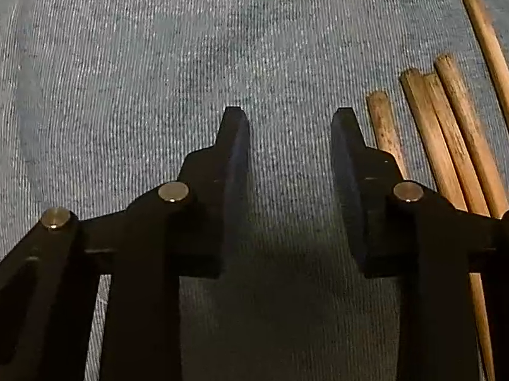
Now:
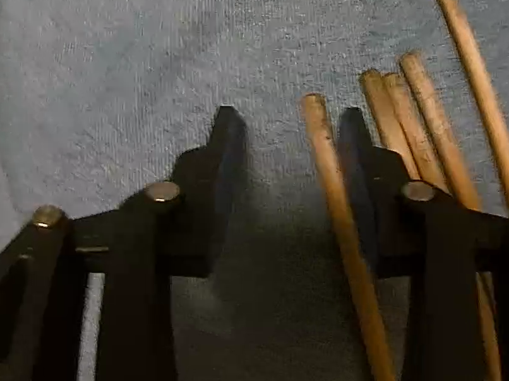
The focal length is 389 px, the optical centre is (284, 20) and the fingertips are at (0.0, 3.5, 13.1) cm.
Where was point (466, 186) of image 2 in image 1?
[494, 179]
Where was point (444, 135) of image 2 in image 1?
[475, 132]
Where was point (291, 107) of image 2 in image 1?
[337, 102]
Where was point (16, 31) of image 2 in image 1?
[46, 14]
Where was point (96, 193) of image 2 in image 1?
[134, 183]
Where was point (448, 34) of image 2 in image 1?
[475, 40]
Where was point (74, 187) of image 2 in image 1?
[108, 178]
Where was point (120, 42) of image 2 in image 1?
[164, 31]
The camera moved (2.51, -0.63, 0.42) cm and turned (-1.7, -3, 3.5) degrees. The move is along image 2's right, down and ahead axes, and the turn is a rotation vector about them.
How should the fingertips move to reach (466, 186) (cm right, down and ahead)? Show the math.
Same point in image 1: (494, 179)
Lens distortion: too large to triangulate
Depth by eye ≈ 11.2 cm
Right of the camera ≈ 6.1 cm
Down from the camera ≈ 5.6 cm
Offset = (right, down, depth) - fingertips = (6.1, 5.6, 11.2) - (0.0, 3.5, 13.1) = (6.1, 2.1, -1.9) cm
Between the fingers? no
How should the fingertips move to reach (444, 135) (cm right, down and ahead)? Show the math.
Same point in image 1: (475, 132)
Lens distortion: too large to triangulate
Depth by eye ≈ 12.0 cm
Right of the camera ≈ 5.4 cm
Down from the camera ≈ 3.9 cm
Offset = (right, down, depth) - fingertips = (5.4, 3.9, 12.0) - (0.0, 3.5, 13.1) = (5.4, 0.4, -1.1) cm
Between the fingers? no
